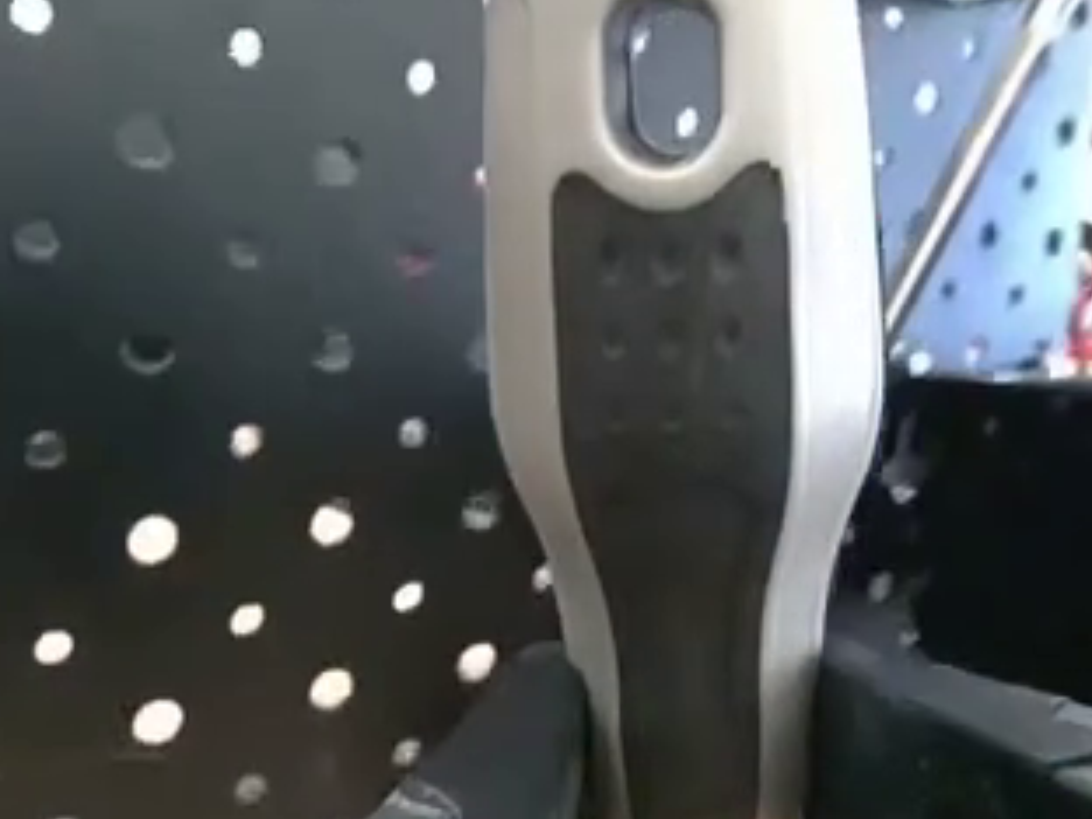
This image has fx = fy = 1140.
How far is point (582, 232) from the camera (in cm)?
8.0
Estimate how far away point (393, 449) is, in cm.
15.9
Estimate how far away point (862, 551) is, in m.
0.229
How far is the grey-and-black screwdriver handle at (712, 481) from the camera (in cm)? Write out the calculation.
True span ≈ 2.6 cm
Opposite edges: (516, 481), (859, 481)
Span in pixels = 859 − 516 = 343 px
Depth = focal length × true span / span in pixels = 1140 × 2.6 / 343 = 8.6 cm
